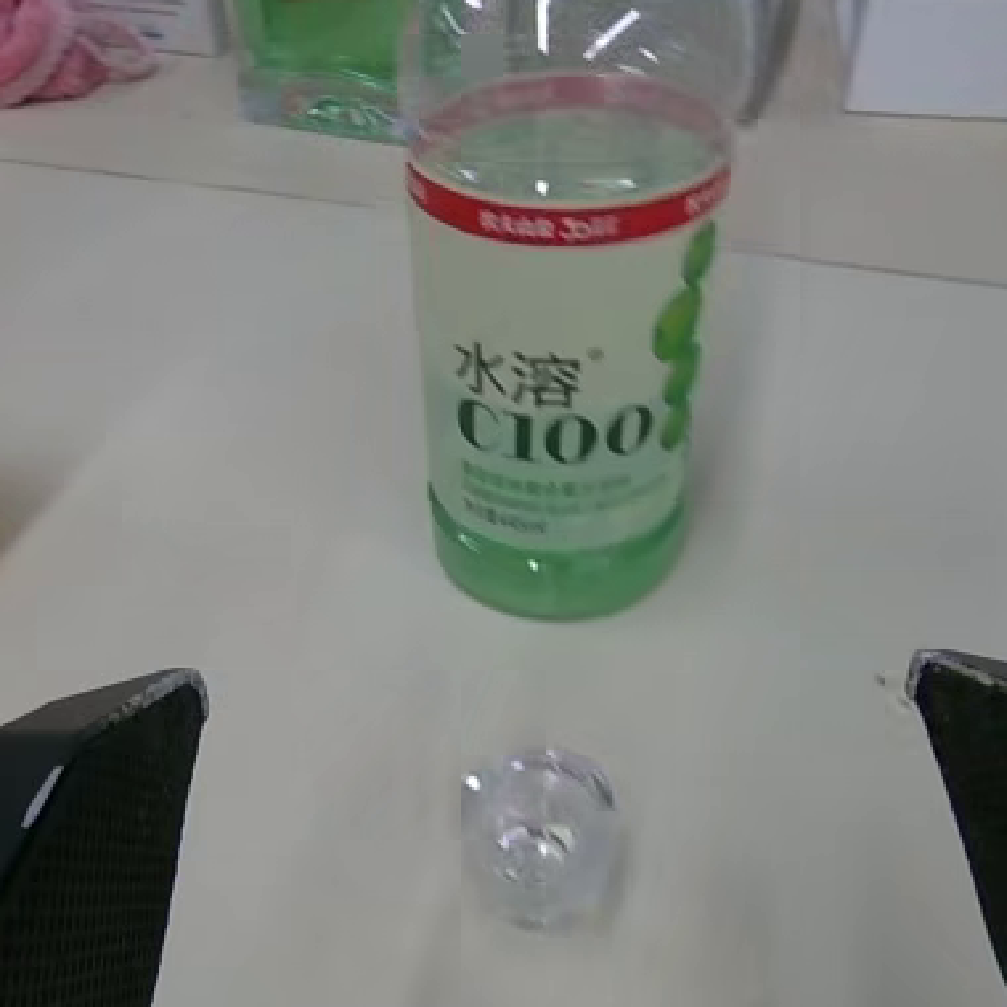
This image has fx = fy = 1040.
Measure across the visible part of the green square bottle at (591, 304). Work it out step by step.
Physical size ≈ 5.7 cm
Edges: (417, 304), (703, 304)
Apparent size = 703 − 417 = 286 px
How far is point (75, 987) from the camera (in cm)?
7.1
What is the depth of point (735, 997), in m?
0.184
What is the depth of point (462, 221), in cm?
18.7
